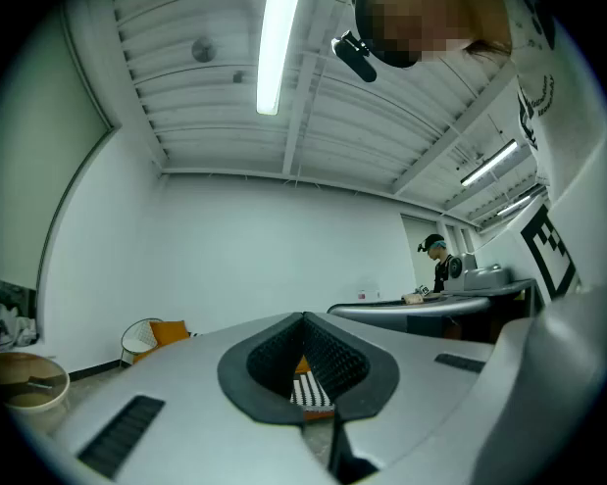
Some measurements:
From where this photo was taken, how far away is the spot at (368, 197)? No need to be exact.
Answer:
294 cm.
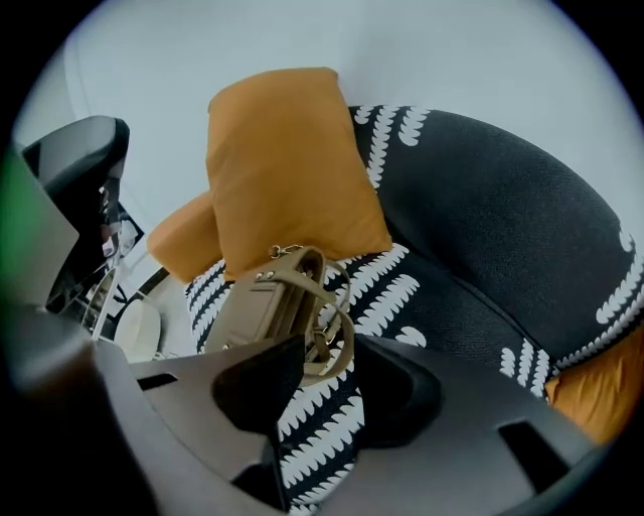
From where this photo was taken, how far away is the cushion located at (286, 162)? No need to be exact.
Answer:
24 cm.
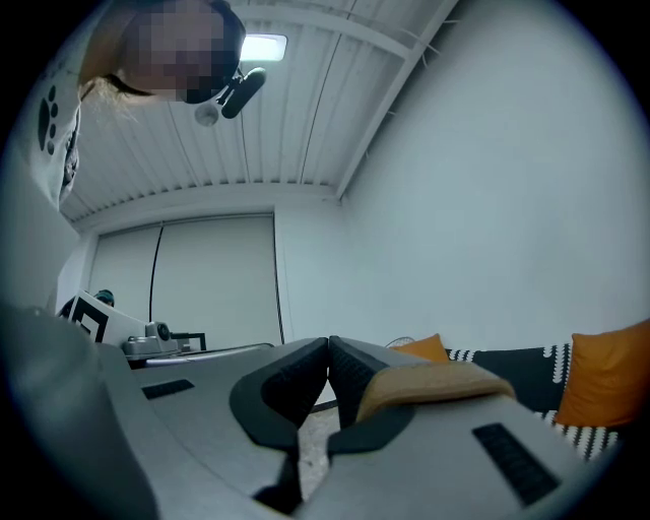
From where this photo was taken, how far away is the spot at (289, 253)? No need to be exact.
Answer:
210 cm.
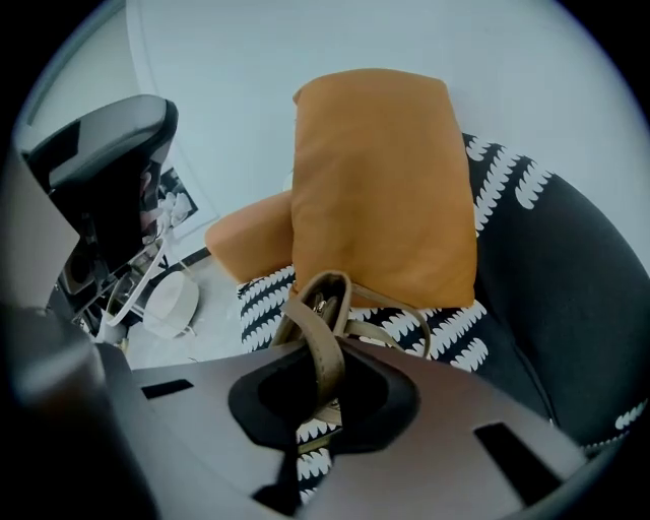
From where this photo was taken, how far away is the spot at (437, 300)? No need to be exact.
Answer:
25 cm.
